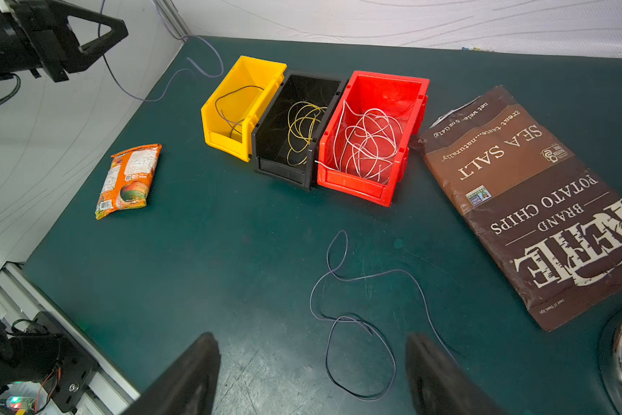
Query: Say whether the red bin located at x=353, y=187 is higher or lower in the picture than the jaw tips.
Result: higher
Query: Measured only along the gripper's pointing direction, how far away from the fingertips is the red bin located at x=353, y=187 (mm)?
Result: approx. 295 mm
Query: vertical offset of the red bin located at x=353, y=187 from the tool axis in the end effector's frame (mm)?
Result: down by 52 mm
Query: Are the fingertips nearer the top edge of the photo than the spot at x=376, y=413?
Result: yes
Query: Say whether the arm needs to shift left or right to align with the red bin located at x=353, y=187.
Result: right
